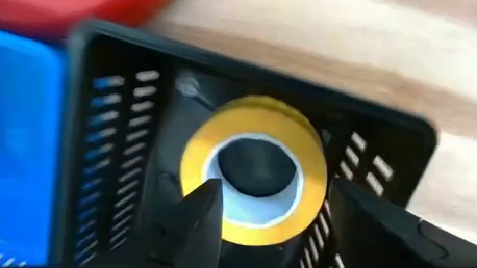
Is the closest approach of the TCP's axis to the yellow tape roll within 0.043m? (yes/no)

Yes

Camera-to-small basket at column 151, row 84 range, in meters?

Depth: 0.138m.

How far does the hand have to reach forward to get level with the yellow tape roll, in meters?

0.019m ahead.

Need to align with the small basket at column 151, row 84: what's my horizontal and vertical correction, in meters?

Move 0.051m to the left and 0.026m up to align with the small basket at column 151, row 84.

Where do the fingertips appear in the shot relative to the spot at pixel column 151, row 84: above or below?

In the shot, the fingertips are below the spot at pixel column 151, row 84.

